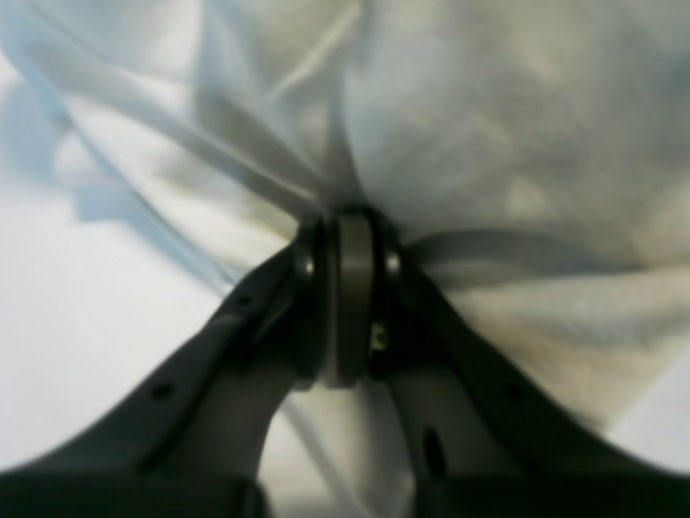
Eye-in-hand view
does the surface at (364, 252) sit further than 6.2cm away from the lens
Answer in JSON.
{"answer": true}
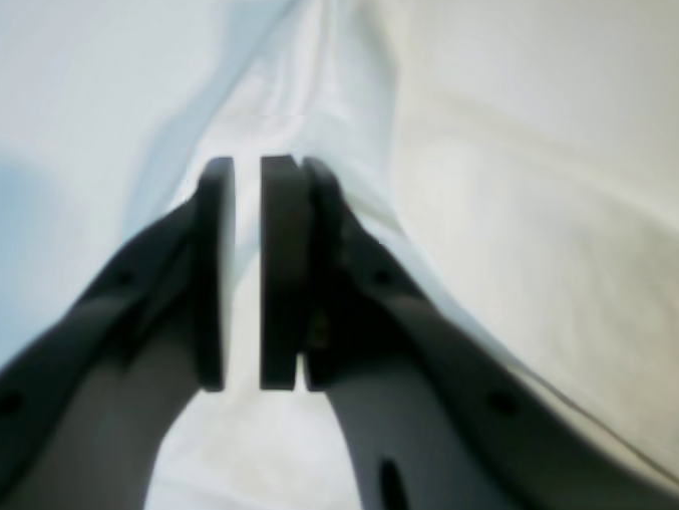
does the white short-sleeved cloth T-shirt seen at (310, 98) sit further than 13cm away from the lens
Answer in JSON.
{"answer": true}
